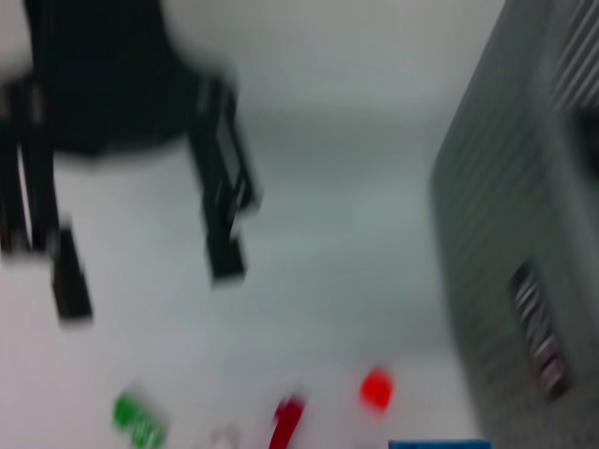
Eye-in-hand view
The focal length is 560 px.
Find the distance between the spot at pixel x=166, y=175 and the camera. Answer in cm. ~36.8 cm.
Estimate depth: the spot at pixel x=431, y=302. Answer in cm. ~34.6 cm.
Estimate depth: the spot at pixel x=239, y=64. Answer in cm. ~40.8 cm.
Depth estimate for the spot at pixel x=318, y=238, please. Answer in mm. ~358 mm.
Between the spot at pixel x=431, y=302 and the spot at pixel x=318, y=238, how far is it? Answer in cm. ~8.0 cm.
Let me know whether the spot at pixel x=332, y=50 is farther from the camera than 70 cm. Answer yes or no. No.
